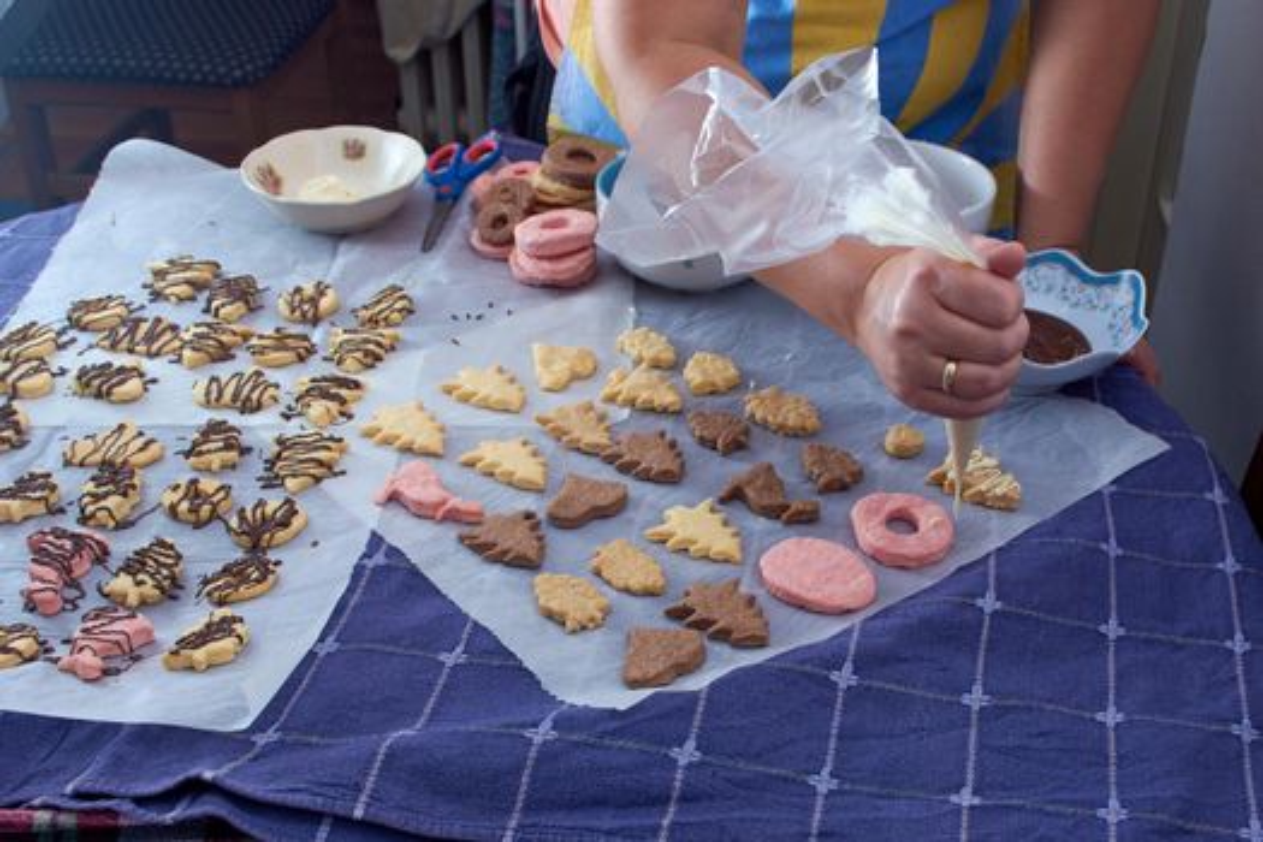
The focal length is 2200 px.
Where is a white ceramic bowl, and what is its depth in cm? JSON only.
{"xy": [713, 275], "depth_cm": 150.2}
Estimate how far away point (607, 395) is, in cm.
142.6
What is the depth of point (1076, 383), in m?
1.44
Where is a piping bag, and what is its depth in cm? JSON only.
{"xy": [780, 179], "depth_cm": 121.3}
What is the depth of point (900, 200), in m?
1.20
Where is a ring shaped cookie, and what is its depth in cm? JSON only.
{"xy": [898, 542], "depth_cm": 128.6}
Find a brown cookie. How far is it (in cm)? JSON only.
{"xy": [722, 614], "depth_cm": 124.7}
